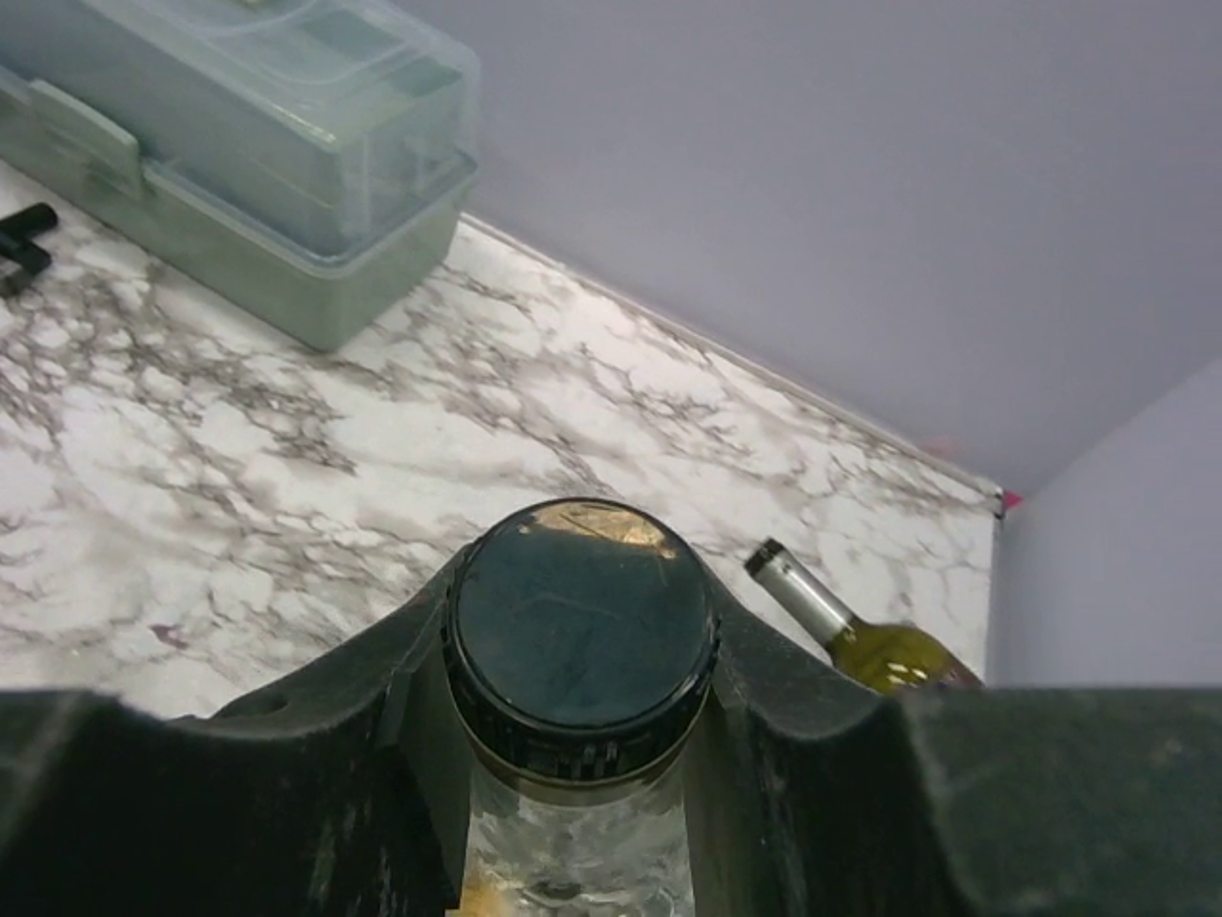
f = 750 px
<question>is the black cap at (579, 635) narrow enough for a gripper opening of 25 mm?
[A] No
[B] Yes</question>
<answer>A</answer>
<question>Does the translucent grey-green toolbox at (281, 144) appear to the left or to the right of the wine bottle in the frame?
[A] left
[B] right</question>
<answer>A</answer>
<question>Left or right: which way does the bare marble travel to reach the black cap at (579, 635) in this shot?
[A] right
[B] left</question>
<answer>A</answer>
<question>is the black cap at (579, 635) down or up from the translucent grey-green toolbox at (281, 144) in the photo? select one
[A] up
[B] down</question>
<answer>B</answer>
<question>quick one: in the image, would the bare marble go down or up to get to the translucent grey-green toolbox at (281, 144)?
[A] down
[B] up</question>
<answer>B</answer>
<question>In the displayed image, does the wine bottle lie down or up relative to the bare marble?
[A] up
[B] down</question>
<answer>B</answer>
